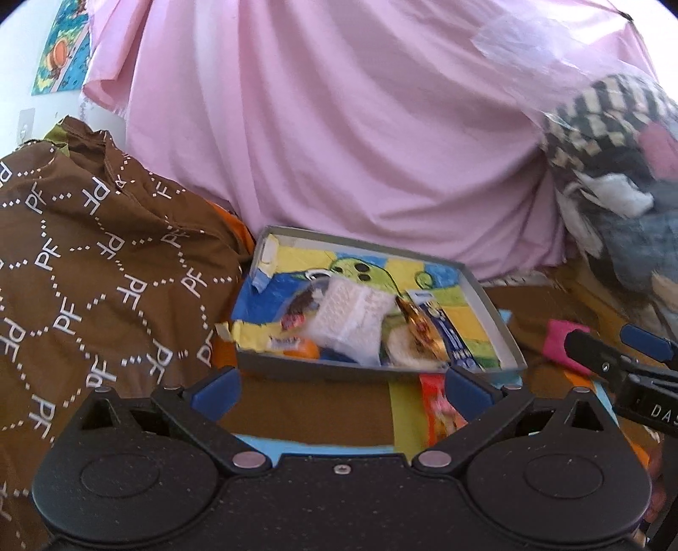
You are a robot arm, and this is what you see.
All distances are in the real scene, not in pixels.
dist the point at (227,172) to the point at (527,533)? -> 478 millimetres
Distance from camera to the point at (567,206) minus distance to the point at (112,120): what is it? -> 72 millimetres
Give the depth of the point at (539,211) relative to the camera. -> 549 millimetres
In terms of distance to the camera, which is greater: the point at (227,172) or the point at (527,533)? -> the point at (227,172)
